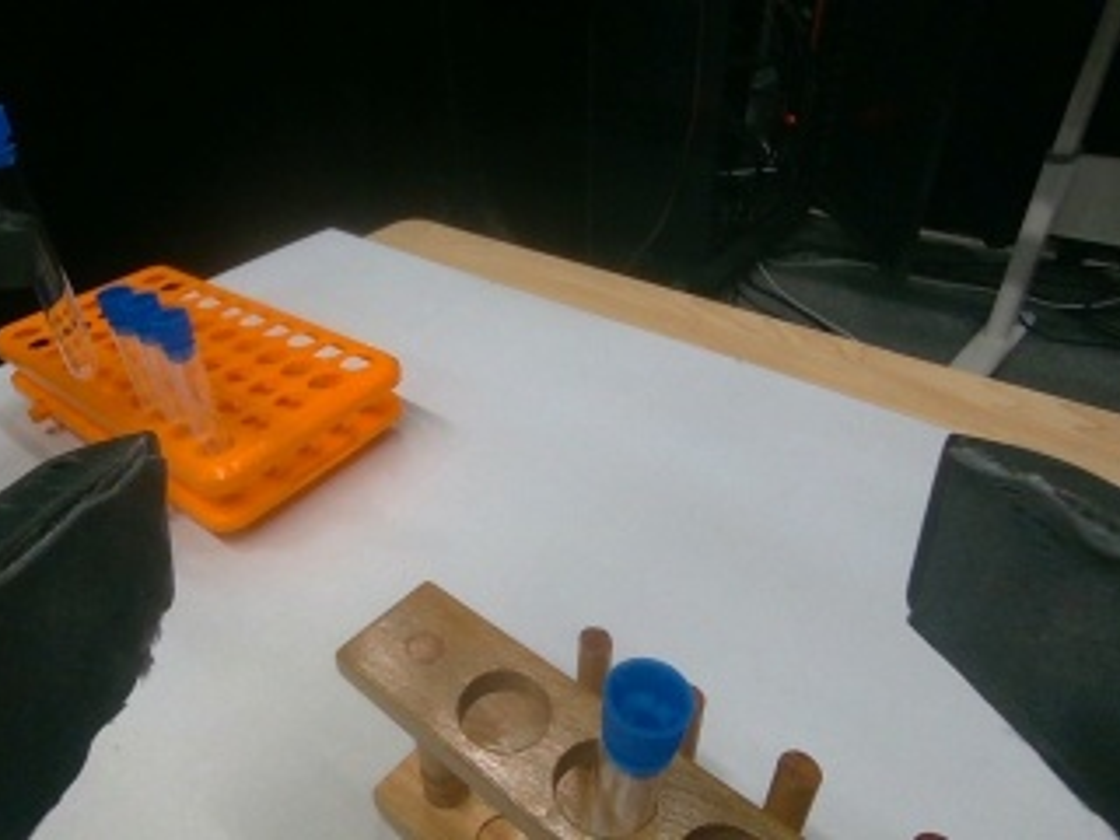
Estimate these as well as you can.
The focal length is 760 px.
[request] Measure the width of the blue cap at <645, 694> from the image.
[1] 1.6 cm
[2] 2.6 cm
[3] 7.1 cm
[4] 4.3 cm
[reply] [1] 1.6 cm
[request] Who's closer to the camera, the orange rack at <306, 383> or the wooden tube rack at <502, 719>?
[1] the orange rack
[2] the wooden tube rack
[reply] [2] the wooden tube rack
[request] Tell me the distance between the camera and the blue cap at <645, 694>.
[1] 28.8 cm
[2] 14.3 cm
[3] 20.3 cm
[reply] [2] 14.3 cm
